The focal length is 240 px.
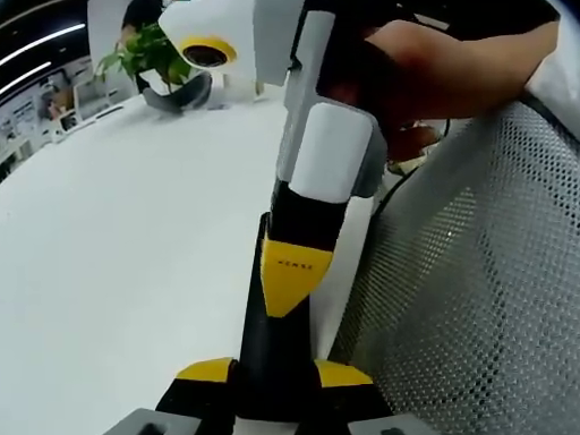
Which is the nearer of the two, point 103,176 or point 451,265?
point 451,265

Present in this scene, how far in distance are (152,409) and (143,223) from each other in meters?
0.17

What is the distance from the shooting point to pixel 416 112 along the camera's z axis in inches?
4.01

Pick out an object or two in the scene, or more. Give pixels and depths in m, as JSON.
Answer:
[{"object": "long black plastic remote control", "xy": [282, 346], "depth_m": 0.108}]

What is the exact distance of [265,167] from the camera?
11.32 inches

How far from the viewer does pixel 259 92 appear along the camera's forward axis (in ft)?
1.82

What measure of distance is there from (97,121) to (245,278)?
855 millimetres

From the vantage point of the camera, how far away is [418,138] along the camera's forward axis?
11.7 cm

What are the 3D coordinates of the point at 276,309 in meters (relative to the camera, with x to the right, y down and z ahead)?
(-0.006, 0.043, 0.106)

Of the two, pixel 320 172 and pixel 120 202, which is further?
pixel 120 202

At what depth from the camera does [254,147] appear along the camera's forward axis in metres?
0.33

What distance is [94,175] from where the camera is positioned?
290 millimetres

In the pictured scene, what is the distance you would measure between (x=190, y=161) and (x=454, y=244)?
12.19 inches

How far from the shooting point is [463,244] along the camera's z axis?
10.7 cm

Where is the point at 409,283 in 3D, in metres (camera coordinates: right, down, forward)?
(0.076, 0.040, 0.134)

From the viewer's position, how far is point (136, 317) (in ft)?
0.43

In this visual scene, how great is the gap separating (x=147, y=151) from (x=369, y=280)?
374 millimetres

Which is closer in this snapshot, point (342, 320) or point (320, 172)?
point (320, 172)
